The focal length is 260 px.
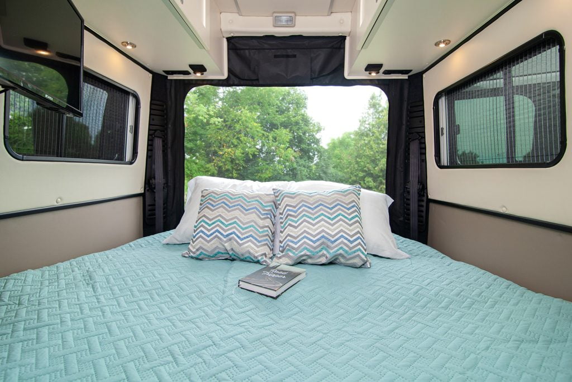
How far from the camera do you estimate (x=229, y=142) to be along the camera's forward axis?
2.74m

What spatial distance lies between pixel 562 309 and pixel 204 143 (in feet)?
8.96

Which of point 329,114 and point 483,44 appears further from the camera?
point 329,114

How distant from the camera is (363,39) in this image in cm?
182

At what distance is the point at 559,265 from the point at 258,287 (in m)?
1.37

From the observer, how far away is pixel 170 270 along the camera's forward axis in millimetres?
1303

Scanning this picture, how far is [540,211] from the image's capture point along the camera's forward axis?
1.26 meters

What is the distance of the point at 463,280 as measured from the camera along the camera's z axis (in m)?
1.20

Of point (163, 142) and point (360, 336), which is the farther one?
point (163, 142)

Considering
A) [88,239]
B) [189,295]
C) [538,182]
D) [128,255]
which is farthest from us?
[88,239]

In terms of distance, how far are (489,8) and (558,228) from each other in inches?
47.7

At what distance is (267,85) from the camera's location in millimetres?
2502

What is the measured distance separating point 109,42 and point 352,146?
221 centimetres

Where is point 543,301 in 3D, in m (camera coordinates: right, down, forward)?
(0.98, 0.42, 0.98)

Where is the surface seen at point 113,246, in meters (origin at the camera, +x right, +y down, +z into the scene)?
(-1.39, 0.45, 2.09)

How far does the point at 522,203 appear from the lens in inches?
53.6

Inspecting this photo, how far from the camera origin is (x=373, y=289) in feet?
3.72

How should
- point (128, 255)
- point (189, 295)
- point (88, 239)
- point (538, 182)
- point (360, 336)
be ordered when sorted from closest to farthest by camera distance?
point (360, 336), point (189, 295), point (538, 182), point (128, 255), point (88, 239)

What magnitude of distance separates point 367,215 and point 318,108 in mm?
1403

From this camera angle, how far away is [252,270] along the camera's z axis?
4.43 ft

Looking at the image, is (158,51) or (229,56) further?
(229,56)

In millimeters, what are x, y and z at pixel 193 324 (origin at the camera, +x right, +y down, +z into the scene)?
(-301, 435, 844)

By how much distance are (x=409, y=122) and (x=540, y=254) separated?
4.95ft
